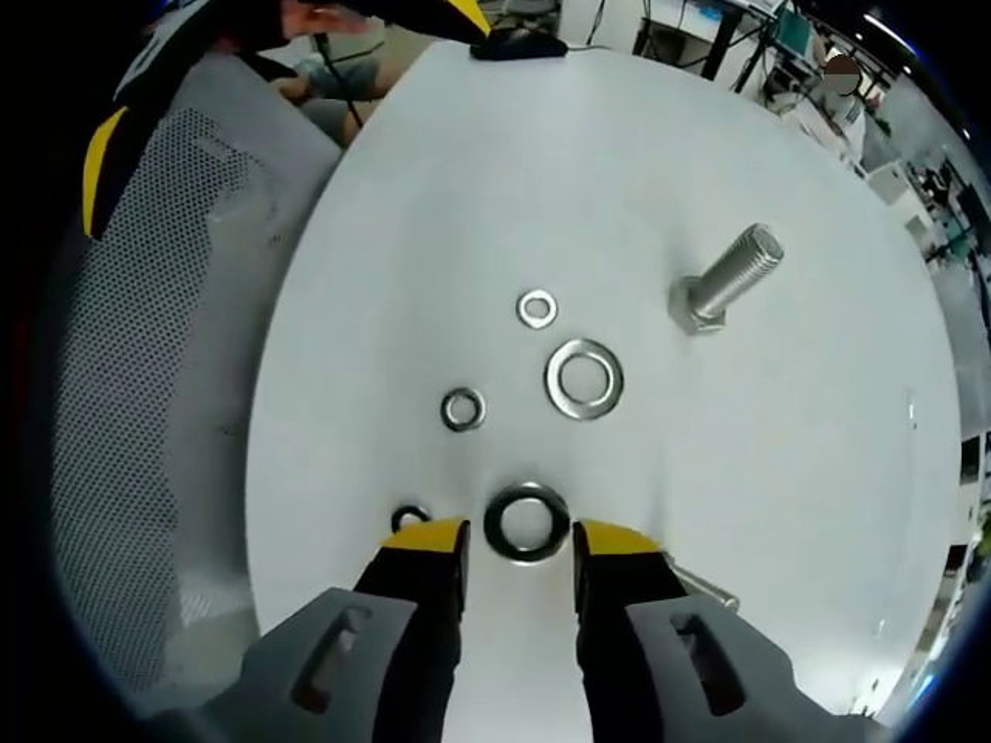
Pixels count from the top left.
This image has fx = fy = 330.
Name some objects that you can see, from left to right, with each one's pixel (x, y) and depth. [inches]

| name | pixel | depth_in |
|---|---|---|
| silver metal washer | [457, 393] | 5.4 |
| silver metal washer | [522, 313] | 5.8 |
| black rubber ring | [534, 491] | 5.0 |
| silver metal washer | [564, 403] | 5.4 |
| silver hex bolt | [699, 305] | 5.2 |

